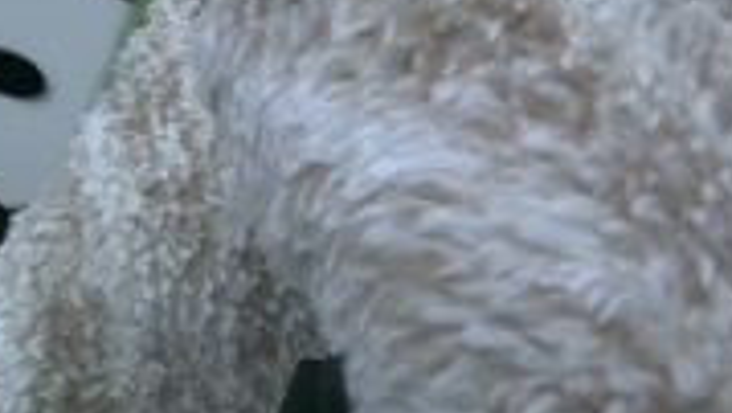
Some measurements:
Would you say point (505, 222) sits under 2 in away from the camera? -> no
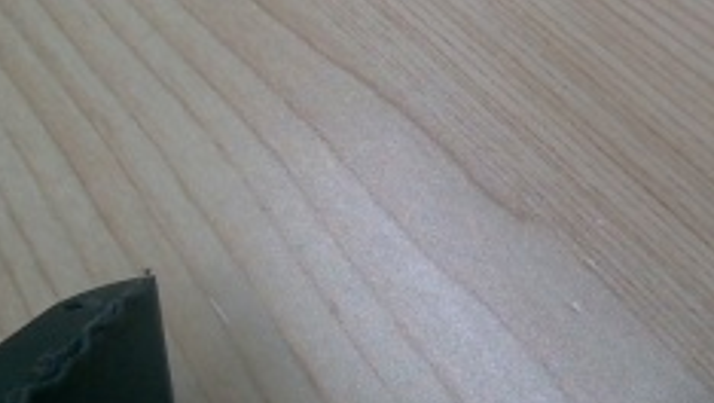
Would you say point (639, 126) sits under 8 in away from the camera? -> yes
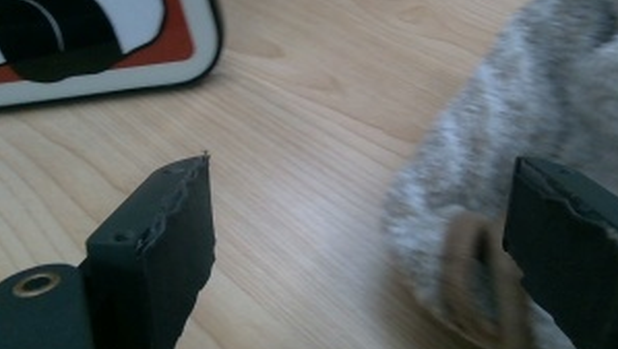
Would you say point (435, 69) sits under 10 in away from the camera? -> yes
